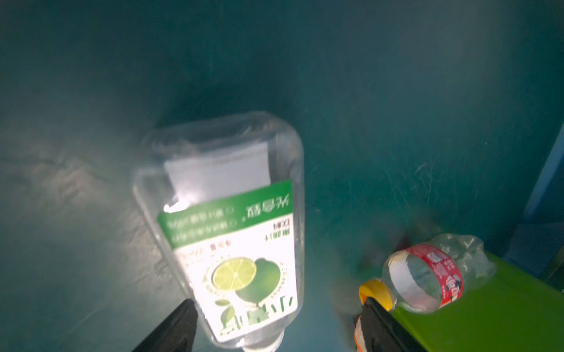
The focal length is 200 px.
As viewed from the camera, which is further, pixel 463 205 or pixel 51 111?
pixel 463 205

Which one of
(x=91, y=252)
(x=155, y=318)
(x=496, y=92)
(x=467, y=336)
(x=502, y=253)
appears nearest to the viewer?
(x=91, y=252)

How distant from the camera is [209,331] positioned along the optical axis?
0.109 metres

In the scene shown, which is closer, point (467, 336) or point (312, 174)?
point (312, 174)

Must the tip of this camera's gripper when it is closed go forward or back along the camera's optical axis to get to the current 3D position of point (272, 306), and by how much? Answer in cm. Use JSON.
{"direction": "forward", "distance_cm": 2.1}

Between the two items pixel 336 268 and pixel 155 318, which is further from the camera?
pixel 336 268

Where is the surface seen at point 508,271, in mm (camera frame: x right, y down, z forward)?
(363, 117, 309)

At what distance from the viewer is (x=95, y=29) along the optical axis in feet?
0.235

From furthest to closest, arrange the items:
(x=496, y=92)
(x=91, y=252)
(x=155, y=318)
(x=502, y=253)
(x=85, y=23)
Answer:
1. (x=502, y=253)
2. (x=496, y=92)
3. (x=155, y=318)
4. (x=91, y=252)
5. (x=85, y=23)

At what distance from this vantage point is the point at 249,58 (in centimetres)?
9.3

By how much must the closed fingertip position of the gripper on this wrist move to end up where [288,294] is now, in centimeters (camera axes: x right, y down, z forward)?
(0.7, 0.6, 2.1)

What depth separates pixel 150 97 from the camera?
8.6 centimetres

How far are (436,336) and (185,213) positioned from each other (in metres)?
0.391

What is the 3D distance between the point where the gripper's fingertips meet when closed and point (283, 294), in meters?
0.020

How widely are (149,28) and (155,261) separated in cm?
11.5

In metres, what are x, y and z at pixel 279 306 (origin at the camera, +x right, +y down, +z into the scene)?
(0.001, 0.064, 0.117)

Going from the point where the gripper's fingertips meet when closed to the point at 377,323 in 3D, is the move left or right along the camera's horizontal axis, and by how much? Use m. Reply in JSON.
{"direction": "right", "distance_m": 0.039}

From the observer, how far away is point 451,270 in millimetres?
202

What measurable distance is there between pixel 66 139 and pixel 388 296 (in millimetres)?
256

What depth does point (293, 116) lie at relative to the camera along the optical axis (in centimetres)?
11.4

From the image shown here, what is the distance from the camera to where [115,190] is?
0.098m

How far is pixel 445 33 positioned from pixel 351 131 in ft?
0.264

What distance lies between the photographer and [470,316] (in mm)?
286

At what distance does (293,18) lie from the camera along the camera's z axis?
92 millimetres

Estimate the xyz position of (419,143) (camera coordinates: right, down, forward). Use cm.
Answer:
(11.8, -3.7, 16.5)

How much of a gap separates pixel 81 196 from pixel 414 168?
0.234 metres
